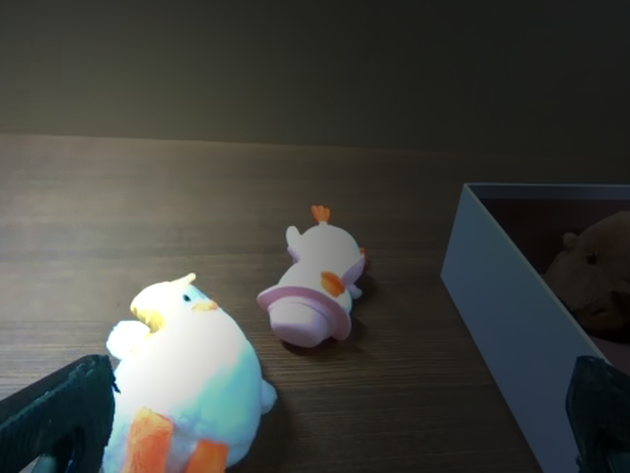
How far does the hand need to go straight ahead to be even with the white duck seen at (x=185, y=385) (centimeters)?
about 8 cm

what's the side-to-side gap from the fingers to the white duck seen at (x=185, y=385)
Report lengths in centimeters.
7 cm to the left

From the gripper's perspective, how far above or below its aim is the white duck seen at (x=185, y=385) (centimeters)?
9 cm down

